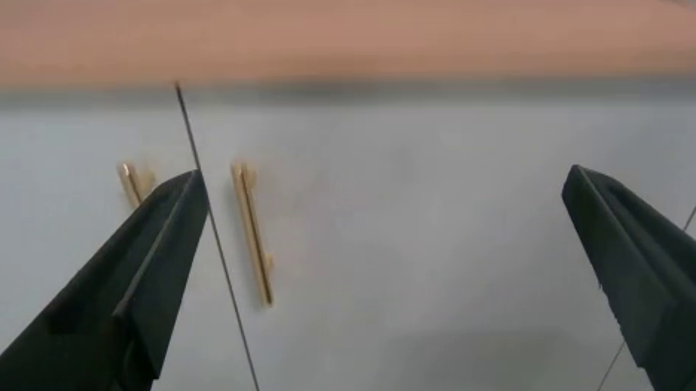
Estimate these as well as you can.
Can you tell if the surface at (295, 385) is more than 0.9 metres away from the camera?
No.
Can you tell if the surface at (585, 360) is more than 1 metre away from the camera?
No.
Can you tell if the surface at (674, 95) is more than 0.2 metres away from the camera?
Yes.
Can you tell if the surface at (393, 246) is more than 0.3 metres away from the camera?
Yes.
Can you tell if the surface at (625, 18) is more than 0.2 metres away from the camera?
Yes.
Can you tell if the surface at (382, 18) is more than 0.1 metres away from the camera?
Yes.
